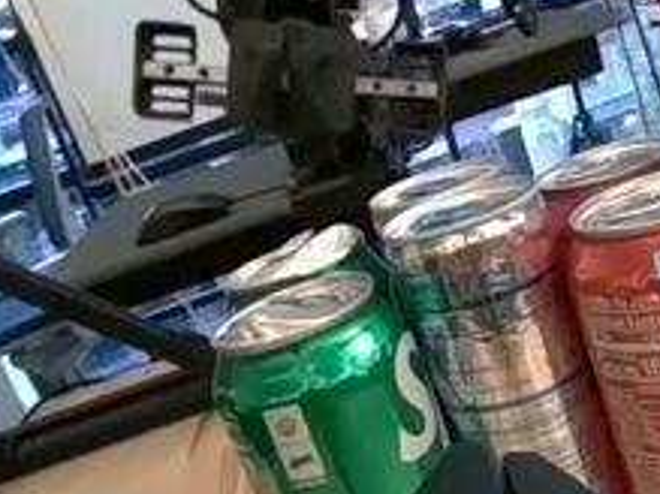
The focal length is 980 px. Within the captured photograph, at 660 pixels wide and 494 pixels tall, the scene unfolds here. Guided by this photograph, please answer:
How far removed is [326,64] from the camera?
0.58 m

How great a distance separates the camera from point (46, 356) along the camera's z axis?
10.385 feet

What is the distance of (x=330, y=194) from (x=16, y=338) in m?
2.56

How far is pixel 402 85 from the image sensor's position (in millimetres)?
597

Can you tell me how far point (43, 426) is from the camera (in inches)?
32.85

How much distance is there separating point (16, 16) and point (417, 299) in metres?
3.46

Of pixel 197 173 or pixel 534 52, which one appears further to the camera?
pixel 197 173

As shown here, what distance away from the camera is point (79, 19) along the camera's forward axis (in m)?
3.45

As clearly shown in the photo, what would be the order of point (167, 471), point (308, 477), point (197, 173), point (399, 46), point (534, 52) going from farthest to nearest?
point (197, 173) → point (534, 52) → point (167, 471) → point (399, 46) → point (308, 477)

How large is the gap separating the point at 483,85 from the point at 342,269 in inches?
34.36

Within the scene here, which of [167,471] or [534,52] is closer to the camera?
[167,471]

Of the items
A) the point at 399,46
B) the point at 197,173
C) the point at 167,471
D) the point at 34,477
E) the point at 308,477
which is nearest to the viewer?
the point at 308,477

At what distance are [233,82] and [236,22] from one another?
0.136 feet

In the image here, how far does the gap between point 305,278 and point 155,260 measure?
2.862 ft

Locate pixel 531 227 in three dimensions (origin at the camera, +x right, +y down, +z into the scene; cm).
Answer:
(6.2, -0.6, 29.2)

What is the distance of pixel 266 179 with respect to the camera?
1.29 metres

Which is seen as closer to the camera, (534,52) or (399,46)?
(399,46)

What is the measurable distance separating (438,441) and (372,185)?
42.6 cm

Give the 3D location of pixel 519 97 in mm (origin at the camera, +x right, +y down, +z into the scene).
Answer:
(229, -177, 1164)

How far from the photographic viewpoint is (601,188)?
32.2 centimetres

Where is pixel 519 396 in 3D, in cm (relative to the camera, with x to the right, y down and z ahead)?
(5.9, 4.6, 29.6)

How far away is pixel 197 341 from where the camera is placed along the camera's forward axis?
77.3 centimetres

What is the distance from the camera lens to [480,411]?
30.0cm
